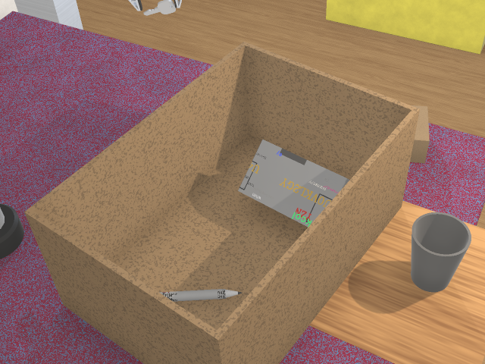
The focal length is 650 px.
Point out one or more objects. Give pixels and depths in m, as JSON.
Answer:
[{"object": "box", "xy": [290, 183], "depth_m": 0.824}, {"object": "key", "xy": [162, 7], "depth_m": 0.945}]

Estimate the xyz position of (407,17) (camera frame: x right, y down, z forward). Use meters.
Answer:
(0.670, -0.670, 2.650)

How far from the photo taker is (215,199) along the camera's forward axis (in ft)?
2.984

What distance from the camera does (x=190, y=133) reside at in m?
0.860

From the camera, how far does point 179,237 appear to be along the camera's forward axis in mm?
864

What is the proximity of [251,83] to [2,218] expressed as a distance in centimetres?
38.1

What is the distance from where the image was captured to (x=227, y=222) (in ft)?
2.883

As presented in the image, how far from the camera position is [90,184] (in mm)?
737

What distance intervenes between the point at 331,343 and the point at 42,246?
1.123 ft

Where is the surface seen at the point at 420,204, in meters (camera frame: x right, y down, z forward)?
(0.244, 0.031, 0.890)

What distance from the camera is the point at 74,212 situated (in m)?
0.735

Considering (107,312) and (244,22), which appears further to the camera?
(244,22)

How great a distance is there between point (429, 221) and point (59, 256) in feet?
1.397

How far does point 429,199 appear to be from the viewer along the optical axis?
0.896 m

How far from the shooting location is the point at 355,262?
817 millimetres

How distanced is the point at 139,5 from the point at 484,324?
0.626m

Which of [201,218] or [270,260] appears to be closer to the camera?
[270,260]

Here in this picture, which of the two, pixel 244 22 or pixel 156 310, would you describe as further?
pixel 244 22
